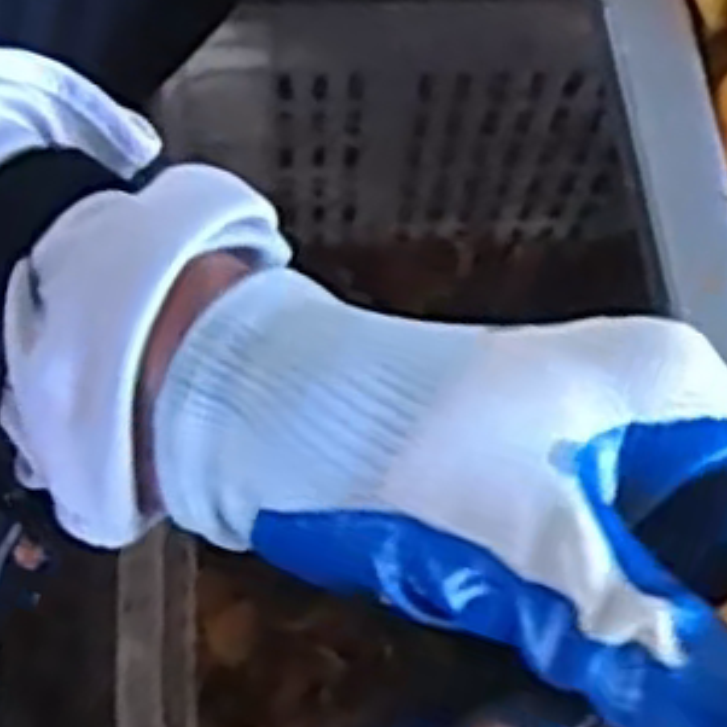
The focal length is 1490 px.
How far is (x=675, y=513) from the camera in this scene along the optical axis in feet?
0.930

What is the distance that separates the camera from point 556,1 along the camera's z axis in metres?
0.675

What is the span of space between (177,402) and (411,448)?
0.053 metres

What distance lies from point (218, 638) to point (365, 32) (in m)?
0.301

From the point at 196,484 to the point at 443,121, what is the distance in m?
0.470

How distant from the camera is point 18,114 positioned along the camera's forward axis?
33.9cm

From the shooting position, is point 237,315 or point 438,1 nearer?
point 237,315

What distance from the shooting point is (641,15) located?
1.566 feet

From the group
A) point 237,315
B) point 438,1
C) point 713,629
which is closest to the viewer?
point 713,629

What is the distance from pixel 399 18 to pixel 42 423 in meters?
0.405

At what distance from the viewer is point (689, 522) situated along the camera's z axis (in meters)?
0.283

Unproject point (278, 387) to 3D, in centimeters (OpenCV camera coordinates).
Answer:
(-1.7, 0.5, 29.2)

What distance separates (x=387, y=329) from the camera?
299mm

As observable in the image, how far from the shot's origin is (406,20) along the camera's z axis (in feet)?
2.221

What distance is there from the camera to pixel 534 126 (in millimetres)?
764

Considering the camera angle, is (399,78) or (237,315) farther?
(399,78)

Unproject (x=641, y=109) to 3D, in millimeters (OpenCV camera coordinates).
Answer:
(86, -79, 468)

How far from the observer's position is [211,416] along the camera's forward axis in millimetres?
298

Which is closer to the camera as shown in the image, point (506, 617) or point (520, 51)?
point (506, 617)

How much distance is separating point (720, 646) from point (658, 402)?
0.049m

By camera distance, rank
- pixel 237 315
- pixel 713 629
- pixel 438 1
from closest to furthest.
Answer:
pixel 713 629
pixel 237 315
pixel 438 1

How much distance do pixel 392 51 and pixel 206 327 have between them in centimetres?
42.3

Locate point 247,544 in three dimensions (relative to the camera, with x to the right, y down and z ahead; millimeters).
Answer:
(-26, 40, 328)
